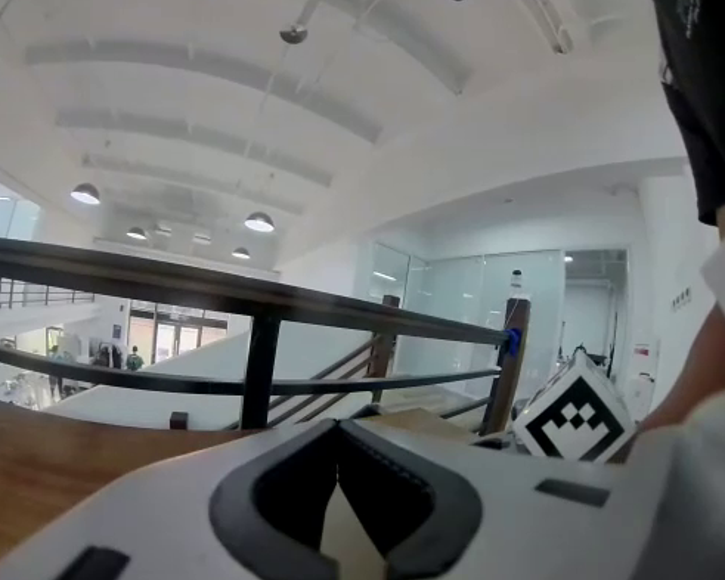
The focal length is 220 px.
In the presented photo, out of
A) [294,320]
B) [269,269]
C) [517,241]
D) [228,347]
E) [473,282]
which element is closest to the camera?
[294,320]

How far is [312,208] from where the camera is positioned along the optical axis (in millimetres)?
5294

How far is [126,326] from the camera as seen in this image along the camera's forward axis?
14.590 feet

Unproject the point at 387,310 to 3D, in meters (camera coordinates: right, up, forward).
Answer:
(0.071, -0.058, 0.631)

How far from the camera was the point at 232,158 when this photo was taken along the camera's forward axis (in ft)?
11.614

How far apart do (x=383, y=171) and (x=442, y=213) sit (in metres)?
1.288

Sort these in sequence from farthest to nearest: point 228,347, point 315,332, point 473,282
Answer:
point 473,282
point 315,332
point 228,347

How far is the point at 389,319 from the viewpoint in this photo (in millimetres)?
632

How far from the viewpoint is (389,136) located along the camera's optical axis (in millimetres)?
3179

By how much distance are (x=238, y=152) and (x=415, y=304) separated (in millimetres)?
4436

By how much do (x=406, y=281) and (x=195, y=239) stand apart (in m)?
5.497

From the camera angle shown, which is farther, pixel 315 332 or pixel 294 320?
pixel 315 332

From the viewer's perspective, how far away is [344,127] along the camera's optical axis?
9.549ft

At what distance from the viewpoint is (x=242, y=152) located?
3.390 m

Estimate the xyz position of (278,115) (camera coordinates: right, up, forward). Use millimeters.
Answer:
(-1151, 2637, 2766)

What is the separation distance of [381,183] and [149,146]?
4376 mm

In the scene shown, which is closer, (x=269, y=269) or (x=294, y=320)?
(x=294, y=320)

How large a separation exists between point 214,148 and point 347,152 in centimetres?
233.1

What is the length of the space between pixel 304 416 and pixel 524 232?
392.1 centimetres

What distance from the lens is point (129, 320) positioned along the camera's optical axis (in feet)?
14.913

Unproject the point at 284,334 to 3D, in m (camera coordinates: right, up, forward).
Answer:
(-0.701, -0.396, 1.895)

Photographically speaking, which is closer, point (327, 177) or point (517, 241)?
point (517, 241)

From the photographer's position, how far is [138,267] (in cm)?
28.2
